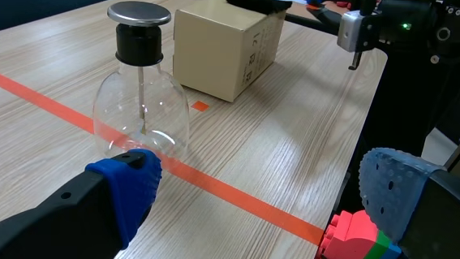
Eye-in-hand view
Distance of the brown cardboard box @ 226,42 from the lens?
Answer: Close to 39.5 cm.
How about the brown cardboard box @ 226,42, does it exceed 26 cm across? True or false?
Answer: False.
